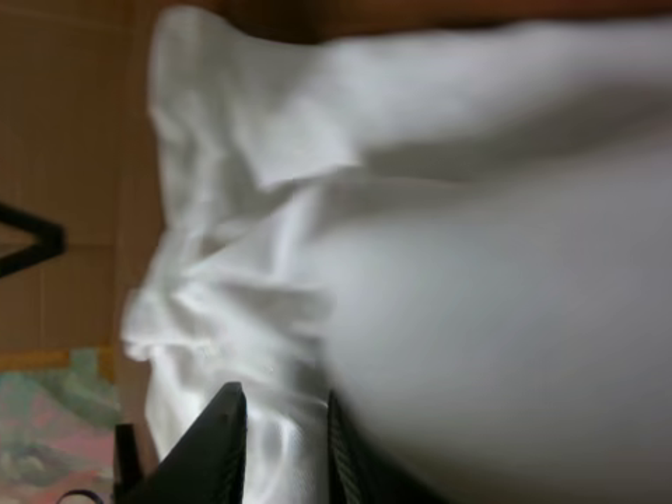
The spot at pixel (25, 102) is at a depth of 70.7 centimetres.
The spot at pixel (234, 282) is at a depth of 15.0 centimetres.
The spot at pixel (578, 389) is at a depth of 7.6 centimetres.
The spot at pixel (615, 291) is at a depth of 7.3 centimetres.
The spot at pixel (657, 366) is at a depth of 6.8 centimetres.
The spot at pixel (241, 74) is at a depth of 17.3 centimetres.
